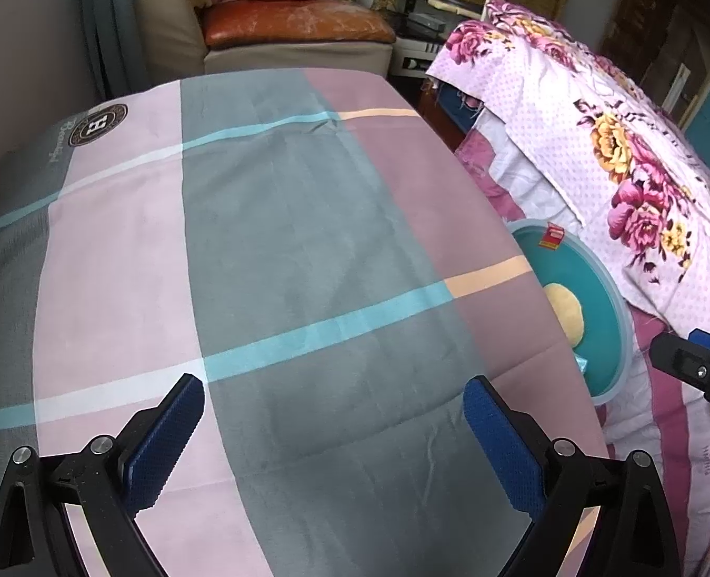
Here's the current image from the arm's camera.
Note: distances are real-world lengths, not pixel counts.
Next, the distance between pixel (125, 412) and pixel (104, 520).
~12.8 cm

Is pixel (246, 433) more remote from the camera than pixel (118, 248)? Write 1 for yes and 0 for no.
0

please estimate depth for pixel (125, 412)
I'd estimate 13.6 cm.

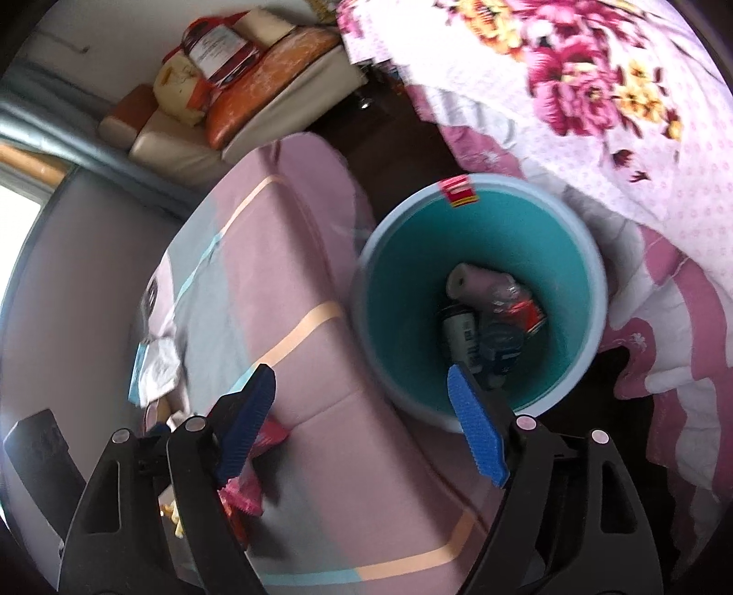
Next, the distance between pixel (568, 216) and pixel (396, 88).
~79.1 cm

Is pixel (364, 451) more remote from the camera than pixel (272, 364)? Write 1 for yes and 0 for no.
0

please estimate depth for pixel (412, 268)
I'd estimate 33.3 cm.

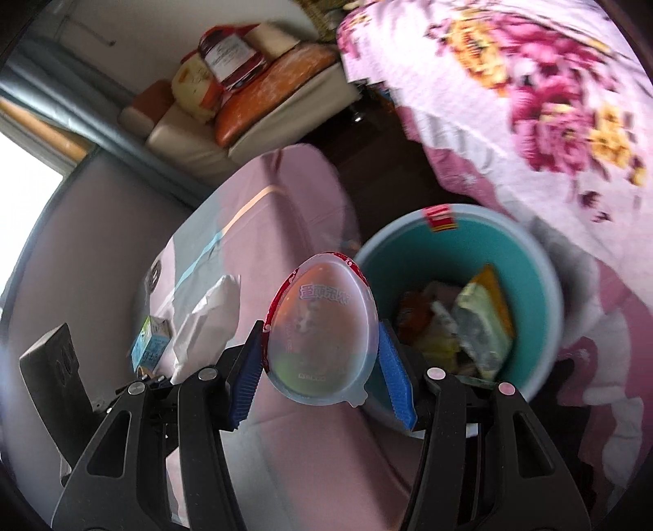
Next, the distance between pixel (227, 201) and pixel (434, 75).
~38.6 cm

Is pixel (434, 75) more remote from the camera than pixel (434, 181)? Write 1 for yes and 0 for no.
0

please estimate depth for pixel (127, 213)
I'd estimate 79.4 cm.

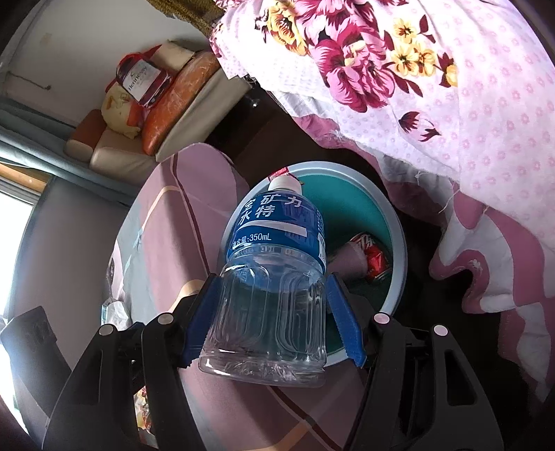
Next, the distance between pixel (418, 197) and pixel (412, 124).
~21.1 cm

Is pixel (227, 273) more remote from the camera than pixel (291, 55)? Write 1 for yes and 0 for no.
0

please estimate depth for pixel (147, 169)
I'd estimate 99.4 cm.

